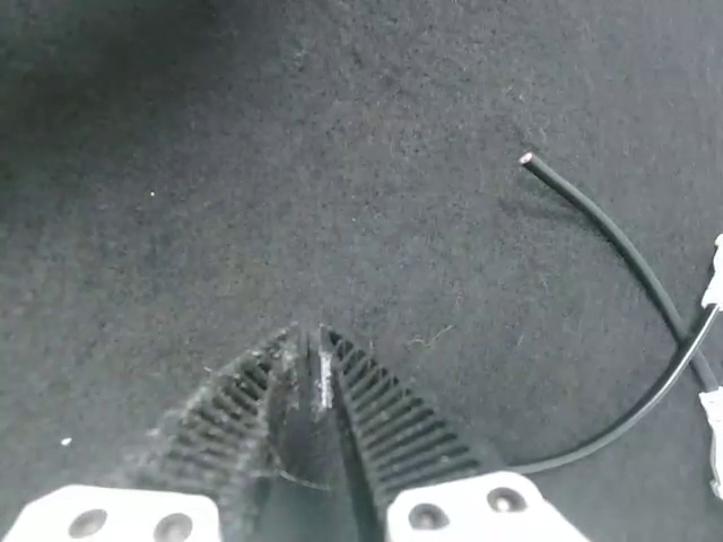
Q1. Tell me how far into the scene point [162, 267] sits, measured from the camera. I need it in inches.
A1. about 5.7 inches

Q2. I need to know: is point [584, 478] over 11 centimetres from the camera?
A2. yes

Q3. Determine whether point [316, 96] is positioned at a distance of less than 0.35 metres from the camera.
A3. yes

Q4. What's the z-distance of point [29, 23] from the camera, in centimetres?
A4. about 14.1 centimetres

